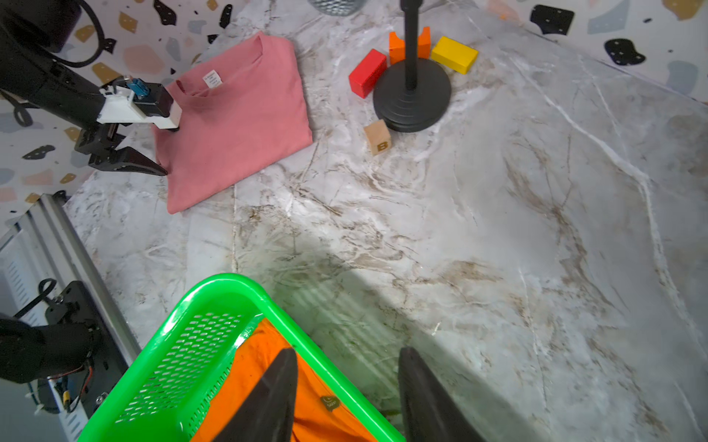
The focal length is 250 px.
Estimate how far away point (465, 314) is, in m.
0.291
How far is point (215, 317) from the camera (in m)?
0.286
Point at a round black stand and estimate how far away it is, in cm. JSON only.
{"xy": [414, 89], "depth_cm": 35.3}
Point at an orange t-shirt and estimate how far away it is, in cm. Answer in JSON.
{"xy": [318, 424], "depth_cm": 26.9}
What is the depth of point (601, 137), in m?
0.308
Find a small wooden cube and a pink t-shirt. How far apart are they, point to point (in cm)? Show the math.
Small wooden cube: at (377, 131), depth ≈ 34.1 cm
Pink t-shirt: at (244, 126), depth ≈ 41.2 cm
Gap in the image plane ≈ 21.4 cm
Depth gap = 41.2 − 34.1 = 7.1 cm
Total distance = √(gap in the image plane² + depth gap²) = √(21.4² + 7.1²) = 22.5 cm
